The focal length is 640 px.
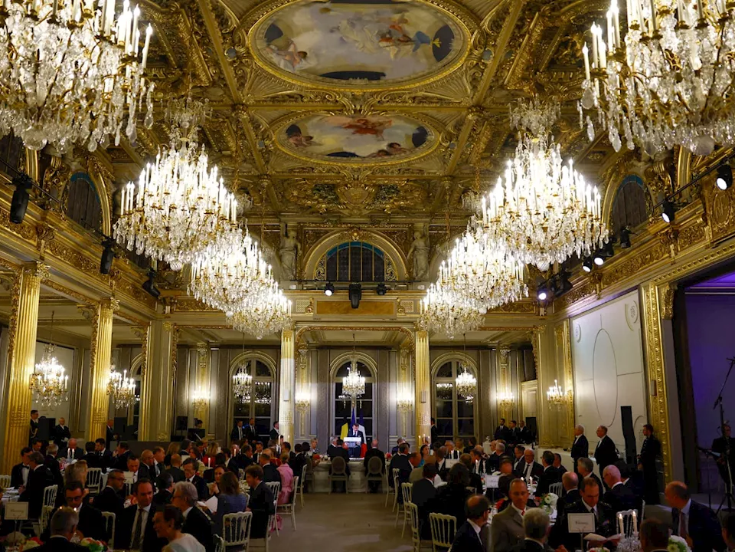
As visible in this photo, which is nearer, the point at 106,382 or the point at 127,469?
the point at 127,469

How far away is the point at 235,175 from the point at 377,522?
320 inches

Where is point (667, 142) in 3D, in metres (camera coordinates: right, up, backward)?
(2.32, 1.04, -5.06)

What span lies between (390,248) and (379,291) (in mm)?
1704

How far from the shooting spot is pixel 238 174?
14.8 metres

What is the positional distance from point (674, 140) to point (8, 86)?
4.96 metres

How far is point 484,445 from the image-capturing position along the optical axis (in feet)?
72.9

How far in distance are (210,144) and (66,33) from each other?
875 cm

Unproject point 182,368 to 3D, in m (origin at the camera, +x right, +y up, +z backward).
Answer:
(-6.88, -3.43, -23.62)

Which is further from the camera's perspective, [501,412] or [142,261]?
[501,412]

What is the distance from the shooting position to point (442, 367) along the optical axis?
82.9ft

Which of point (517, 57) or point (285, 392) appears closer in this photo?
point (517, 57)

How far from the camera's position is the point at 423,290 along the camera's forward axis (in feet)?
58.3

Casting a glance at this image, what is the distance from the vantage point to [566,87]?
10.5 meters

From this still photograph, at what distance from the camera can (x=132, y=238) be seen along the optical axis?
824cm

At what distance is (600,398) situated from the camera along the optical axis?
586 inches

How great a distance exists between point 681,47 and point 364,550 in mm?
7370

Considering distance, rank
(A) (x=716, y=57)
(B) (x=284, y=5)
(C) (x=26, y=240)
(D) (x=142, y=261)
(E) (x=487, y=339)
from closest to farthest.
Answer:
(A) (x=716, y=57) < (B) (x=284, y=5) < (C) (x=26, y=240) < (D) (x=142, y=261) < (E) (x=487, y=339)

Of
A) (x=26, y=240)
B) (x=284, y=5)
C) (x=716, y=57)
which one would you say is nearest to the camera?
(x=716, y=57)

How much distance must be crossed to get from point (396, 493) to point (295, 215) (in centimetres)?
898

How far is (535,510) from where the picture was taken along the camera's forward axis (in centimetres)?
449

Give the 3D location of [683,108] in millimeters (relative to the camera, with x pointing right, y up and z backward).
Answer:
(2303, 1222, -4764)

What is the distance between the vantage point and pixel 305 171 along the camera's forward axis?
49.4 feet
